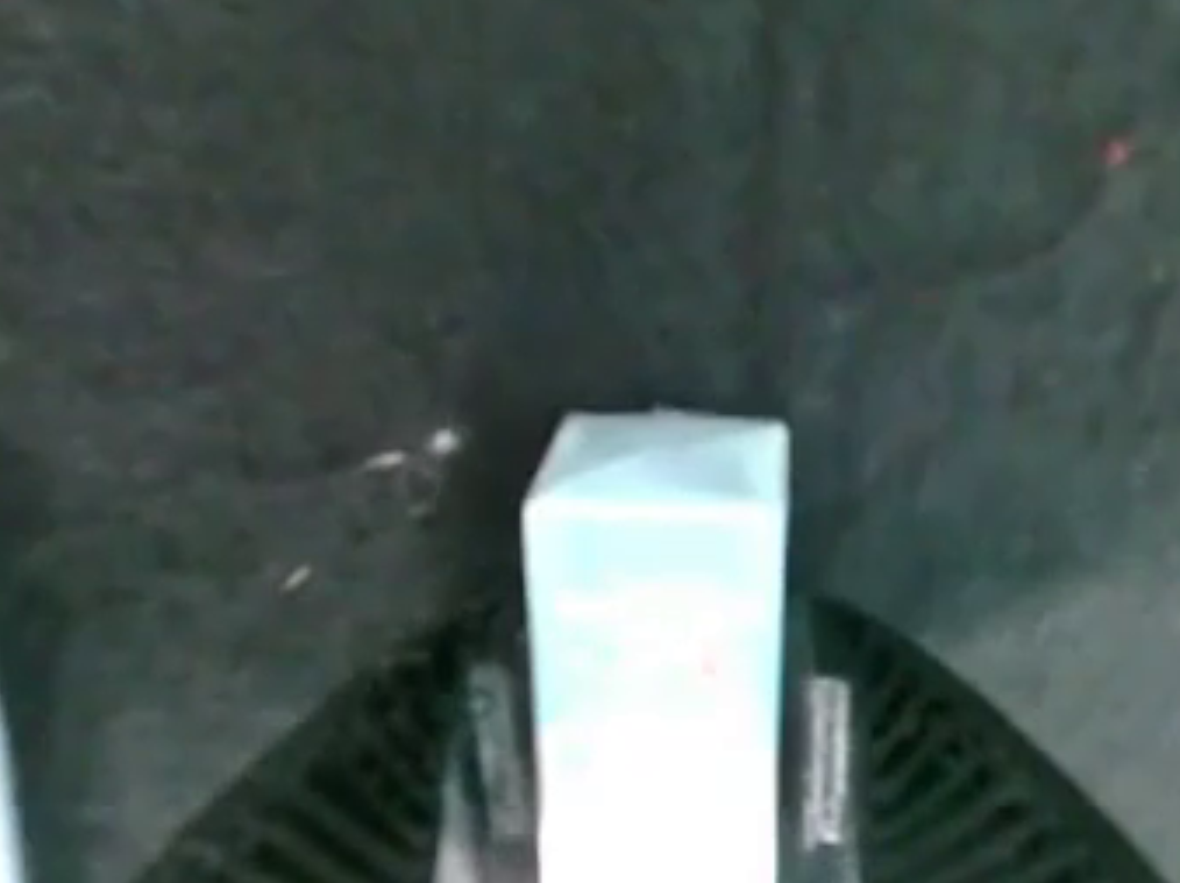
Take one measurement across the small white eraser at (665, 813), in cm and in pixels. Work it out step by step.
Real size ~ 1.7 cm
Endpoints: (539, 813), (776, 813)
Size in the image = 776 - 539 = 237 px
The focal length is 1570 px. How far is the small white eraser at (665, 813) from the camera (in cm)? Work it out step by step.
Depth = focal length * real size / size in the image = 1570 * 1.7 / 237 = 11.3 cm
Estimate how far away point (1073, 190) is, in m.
0.116
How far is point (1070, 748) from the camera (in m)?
0.135
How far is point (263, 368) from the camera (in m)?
0.113
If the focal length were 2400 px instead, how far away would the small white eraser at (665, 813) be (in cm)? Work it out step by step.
Depth = focal length * real size / size in the image = 2400 * 1.7 / 237 = 17.2 cm
